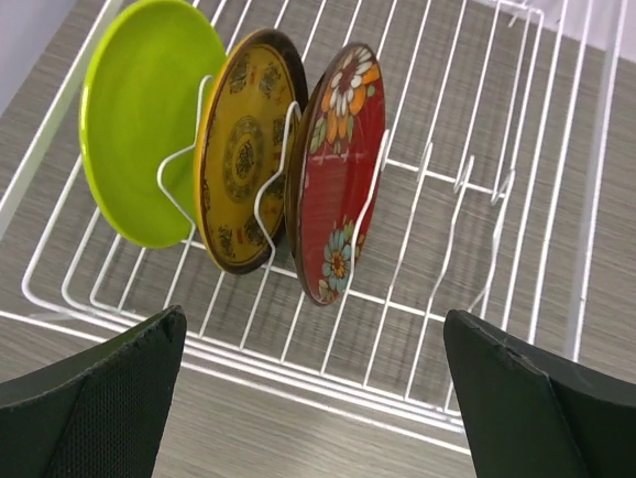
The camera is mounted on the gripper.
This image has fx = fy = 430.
**Question:** How should the gripper move sideways to get away from the glossy red floral plate at (346, 121): to the left or to the right?
**Answer:** left

**Question:** The glossy red floral plate at (346, 121) is where the dish rack at (485, 90) needs to go. Does it have to move closer to the camera or farther from the camera?
**Answer:** closer

**Question:** Which sideways move, left or right, lines the gripper up with the dish rack at (485, 90)?
**Answer:** right

